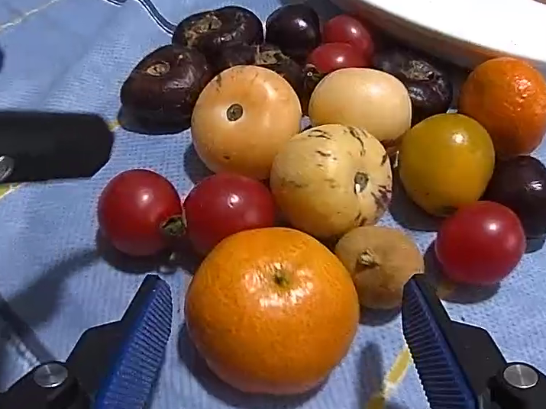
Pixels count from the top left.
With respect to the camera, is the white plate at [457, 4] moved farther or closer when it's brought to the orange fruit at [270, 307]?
Closer.
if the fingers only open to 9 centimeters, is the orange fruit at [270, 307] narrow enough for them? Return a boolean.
True
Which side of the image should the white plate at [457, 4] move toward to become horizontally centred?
Left.
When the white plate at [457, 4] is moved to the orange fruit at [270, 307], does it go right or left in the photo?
Left.
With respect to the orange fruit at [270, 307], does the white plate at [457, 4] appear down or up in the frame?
Up.
